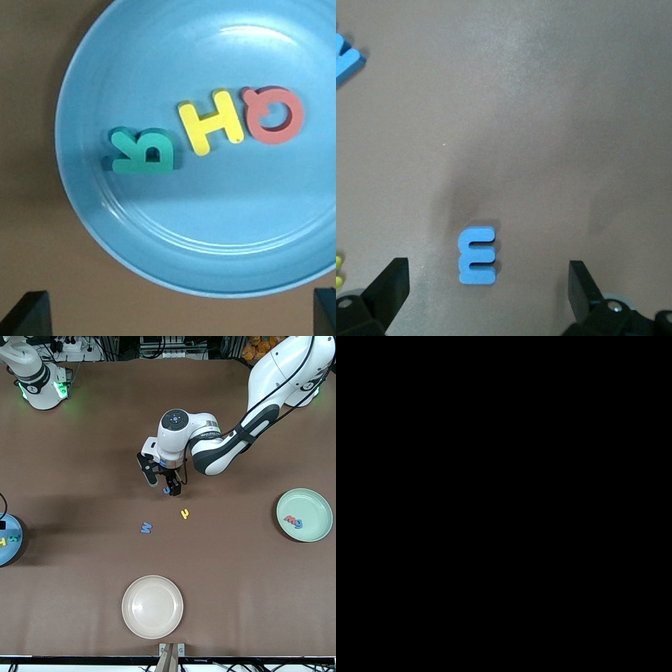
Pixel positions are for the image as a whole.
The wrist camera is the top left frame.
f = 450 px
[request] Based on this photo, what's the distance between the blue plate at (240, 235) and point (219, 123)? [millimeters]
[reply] 76
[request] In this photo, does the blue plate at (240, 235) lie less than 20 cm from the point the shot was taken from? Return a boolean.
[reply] False
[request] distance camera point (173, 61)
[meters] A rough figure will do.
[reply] 0.24
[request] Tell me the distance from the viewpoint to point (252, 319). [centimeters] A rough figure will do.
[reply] 31
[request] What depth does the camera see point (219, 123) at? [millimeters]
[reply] 242
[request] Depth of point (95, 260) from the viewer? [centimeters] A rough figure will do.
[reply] 29
